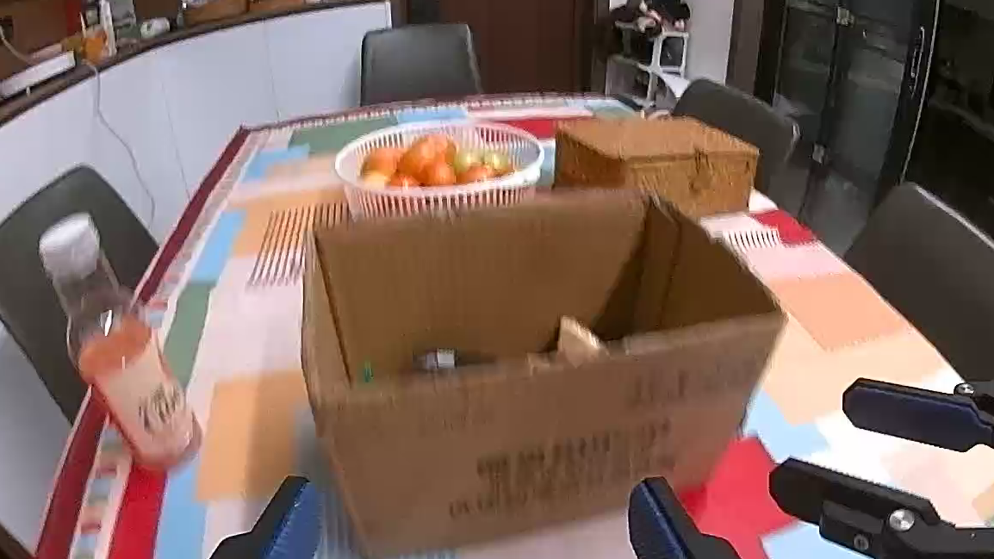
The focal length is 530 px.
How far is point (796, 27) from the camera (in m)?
1.383
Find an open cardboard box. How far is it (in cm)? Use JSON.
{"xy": [531, 400], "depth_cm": 22.4}
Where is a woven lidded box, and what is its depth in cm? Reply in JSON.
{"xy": [657, 163], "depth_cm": 56.9}
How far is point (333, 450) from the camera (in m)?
0.220
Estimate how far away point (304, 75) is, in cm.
170.8
